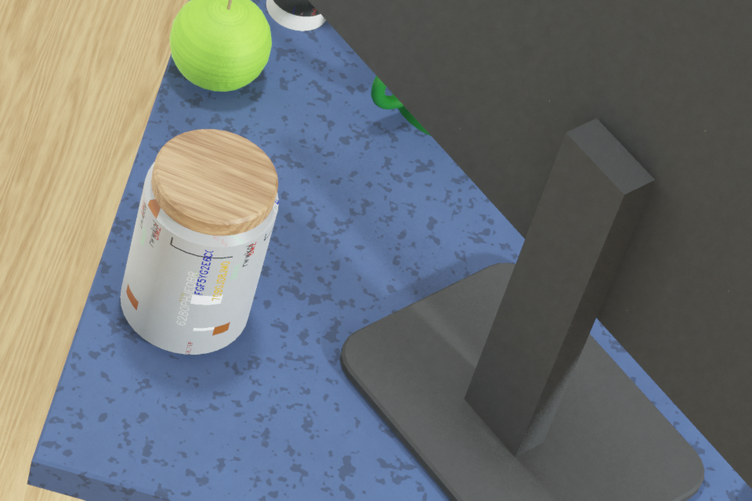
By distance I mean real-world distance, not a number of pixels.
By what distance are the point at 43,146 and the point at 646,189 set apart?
4.681 feet

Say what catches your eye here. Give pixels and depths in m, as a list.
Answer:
- jar (200, 241): 1.812 m

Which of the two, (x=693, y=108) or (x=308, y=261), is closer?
(x=693, y=108)

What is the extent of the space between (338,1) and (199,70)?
159 mm

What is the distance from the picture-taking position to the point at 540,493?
1.880m

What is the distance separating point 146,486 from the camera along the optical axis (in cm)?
183.2

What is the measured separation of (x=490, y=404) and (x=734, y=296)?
0.842ft

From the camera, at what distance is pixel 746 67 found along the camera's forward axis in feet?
5.259

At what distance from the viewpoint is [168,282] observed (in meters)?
1.848

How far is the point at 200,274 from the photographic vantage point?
6.018ft

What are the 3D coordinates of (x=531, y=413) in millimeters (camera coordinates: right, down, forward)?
(101, 106, 1859)

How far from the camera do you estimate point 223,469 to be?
6.079 ft

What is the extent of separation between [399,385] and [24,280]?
42.22 inches

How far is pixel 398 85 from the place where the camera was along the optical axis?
188.7 cm

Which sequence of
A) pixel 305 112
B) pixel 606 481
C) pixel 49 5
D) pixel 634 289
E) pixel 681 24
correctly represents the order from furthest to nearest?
1. pixel 49 5
2. pixel 305 112
3. pixel 606 481
4. pixel 634 289
5. pixel 681 24

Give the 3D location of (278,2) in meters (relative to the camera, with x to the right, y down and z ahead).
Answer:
(-0.072, -0.182, 2.106)

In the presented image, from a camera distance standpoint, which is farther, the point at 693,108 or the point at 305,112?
the point at 305,112

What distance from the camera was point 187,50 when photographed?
2020 mm
